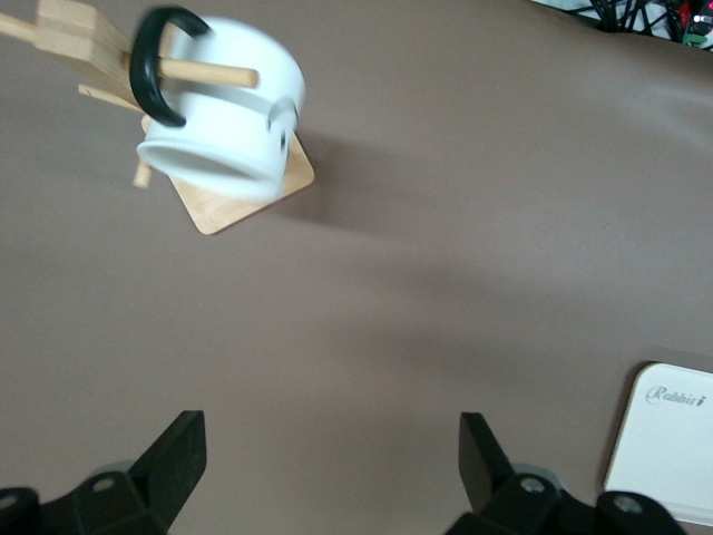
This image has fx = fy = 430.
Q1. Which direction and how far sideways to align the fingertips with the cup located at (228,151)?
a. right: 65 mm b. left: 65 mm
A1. b

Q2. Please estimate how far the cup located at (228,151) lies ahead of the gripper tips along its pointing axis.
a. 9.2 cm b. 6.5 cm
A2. a

